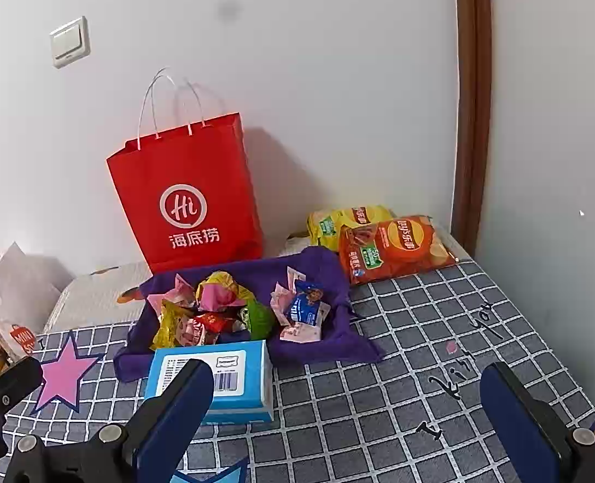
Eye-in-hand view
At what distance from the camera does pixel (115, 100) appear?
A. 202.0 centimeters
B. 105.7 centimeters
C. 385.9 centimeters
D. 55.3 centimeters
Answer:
D. 55.3 centimeters
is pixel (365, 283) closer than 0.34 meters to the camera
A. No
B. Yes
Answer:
A. No
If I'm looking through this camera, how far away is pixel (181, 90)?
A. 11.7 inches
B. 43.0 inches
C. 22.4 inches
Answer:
C. 22.4 inches
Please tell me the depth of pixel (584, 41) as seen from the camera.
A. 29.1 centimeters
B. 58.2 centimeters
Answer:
A. 29.1 centimeters
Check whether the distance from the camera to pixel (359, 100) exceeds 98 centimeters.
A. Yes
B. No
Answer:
B. No
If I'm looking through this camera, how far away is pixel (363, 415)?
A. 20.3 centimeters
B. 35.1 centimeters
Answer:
B. 35.1 centimeters
